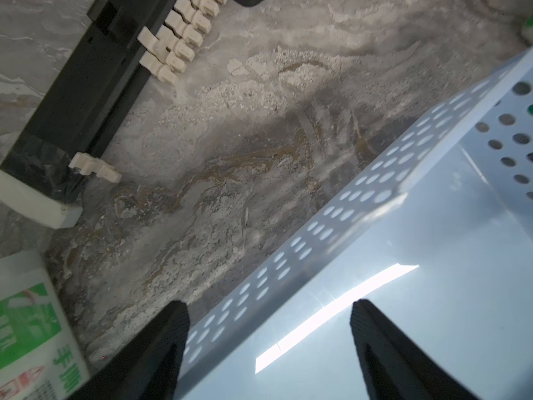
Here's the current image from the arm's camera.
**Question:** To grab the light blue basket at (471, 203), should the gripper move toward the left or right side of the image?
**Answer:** right

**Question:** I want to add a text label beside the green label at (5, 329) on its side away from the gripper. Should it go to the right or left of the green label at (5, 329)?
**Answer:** left

